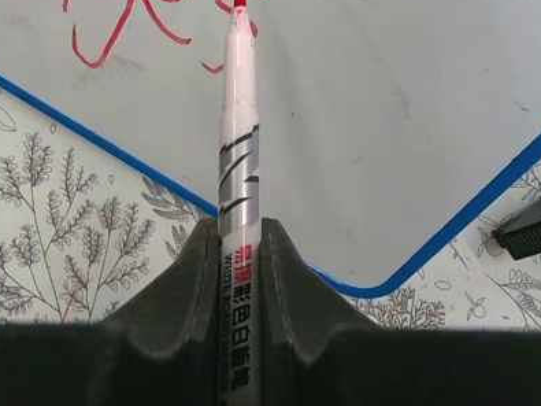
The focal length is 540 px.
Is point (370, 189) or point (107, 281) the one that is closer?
point (370, 189)

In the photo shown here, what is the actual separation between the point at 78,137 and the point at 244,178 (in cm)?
15.5

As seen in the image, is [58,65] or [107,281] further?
[107,281]

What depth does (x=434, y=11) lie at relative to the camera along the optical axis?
0.156 m

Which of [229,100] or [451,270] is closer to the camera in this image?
[229,100]

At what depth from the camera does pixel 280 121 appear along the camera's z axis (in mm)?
199

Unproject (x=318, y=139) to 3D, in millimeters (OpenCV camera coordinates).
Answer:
(18, -24, 198)

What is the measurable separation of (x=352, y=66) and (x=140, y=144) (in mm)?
104

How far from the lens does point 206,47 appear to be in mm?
190

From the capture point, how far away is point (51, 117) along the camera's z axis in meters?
0.245

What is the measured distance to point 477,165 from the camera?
0.181 m

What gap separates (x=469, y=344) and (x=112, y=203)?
0.233 metres

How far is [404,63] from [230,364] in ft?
0.376

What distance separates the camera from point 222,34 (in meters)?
0.185

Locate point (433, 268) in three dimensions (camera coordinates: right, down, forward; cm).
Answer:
(7.5, 3.0, 25.3)

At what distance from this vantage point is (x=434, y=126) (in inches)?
7.01

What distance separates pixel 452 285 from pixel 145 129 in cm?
15.5

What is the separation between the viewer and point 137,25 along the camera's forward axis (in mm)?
194

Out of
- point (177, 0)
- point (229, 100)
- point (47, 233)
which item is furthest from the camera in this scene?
point (47, 233)

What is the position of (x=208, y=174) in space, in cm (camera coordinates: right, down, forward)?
(-2.6, -1.2, 22.8)

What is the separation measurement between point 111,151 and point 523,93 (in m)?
0.172

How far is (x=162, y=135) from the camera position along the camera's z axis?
224mm

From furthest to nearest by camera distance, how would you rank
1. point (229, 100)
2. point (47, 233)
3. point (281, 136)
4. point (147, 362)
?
point (47, 233) → point (281, 136) → point (229, 100) → point (147, 362)
